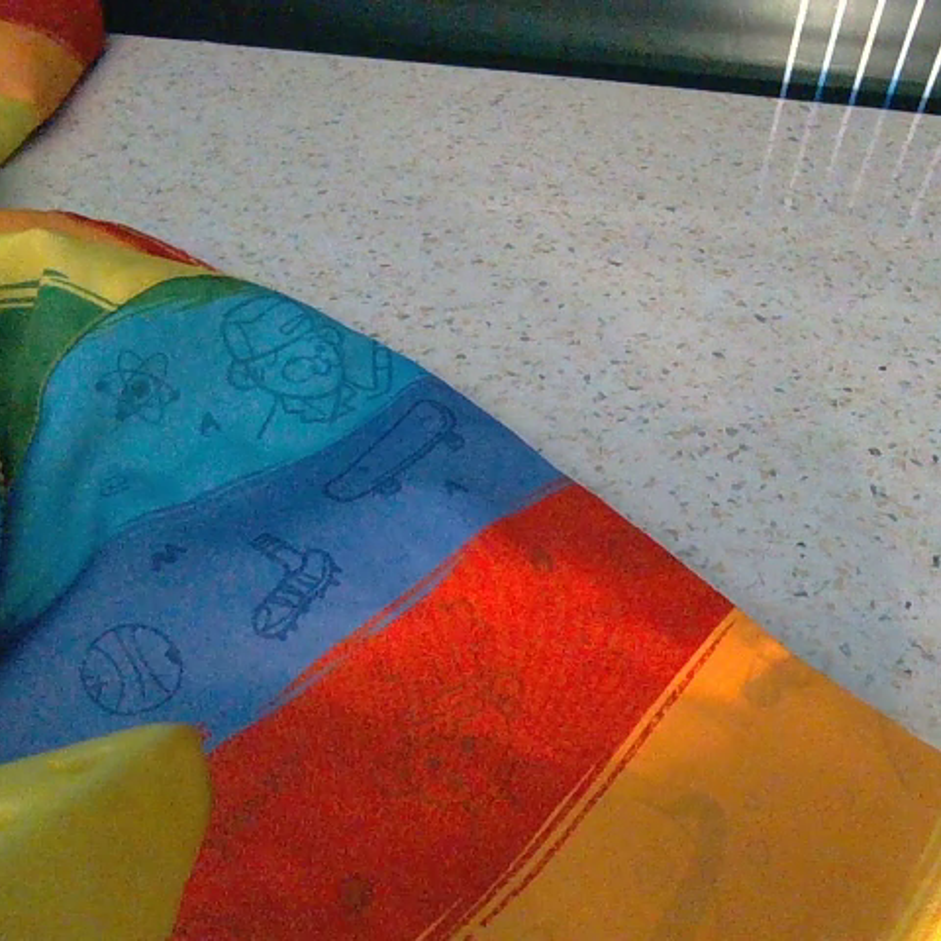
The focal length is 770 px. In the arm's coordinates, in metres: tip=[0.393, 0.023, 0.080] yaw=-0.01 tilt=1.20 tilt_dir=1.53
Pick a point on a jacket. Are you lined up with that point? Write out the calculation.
Jacket: at (457, 728)
Going straight down, the gripper lands at: (565, 895)
Error right in the picture ≈ -0.021 m
Error up in the picture ≈ 0.030 m
Picture right, in the arm's axes = (cos(yaw), sin(yaw)) = (cos(-0.01), sin(-0.01)) = (1.000, -0.010)
Picture up, in the arm's axes = (-sin(yaw), cos(yaw)) = (0.010, 1.000)
Move = error right × picture right + error up × picture up = -0.021 × (1.000, -0.010) + 0.030 × (0.010, 1.000) = (-0.021, 0.030) m
Goal = tip + move = (0.393, 0.023) + (-0.021, 0.030) = (0.372, 0.053) m
Distance to move = √((-0.021)² + 0.030²) = 0.037 m
Lined up (within 0.02 m)? 0.037 ≥ 0.02, so no
